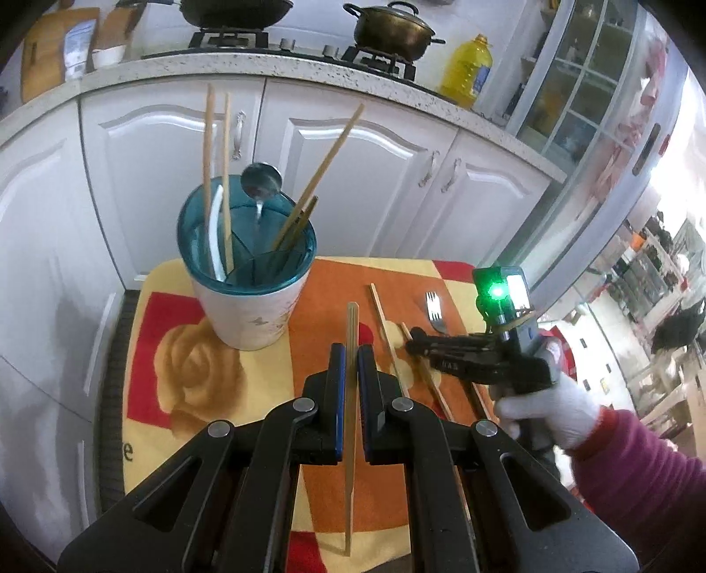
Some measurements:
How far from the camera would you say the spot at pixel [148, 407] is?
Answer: Around 195 mm.
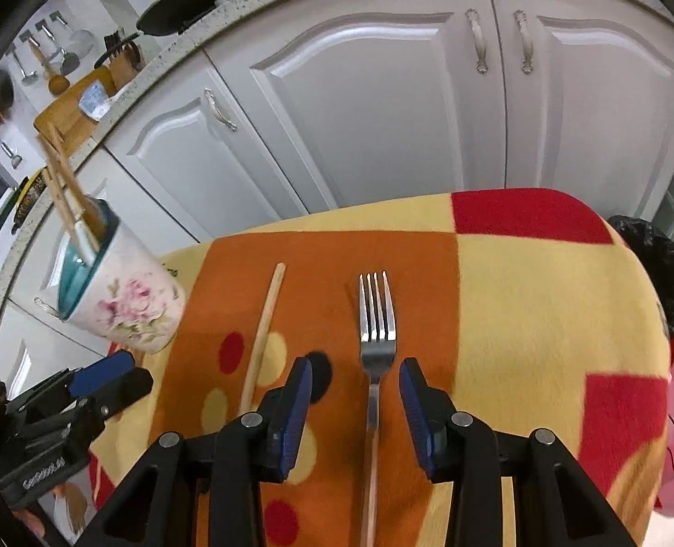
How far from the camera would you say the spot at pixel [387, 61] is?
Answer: Around 330 mm.
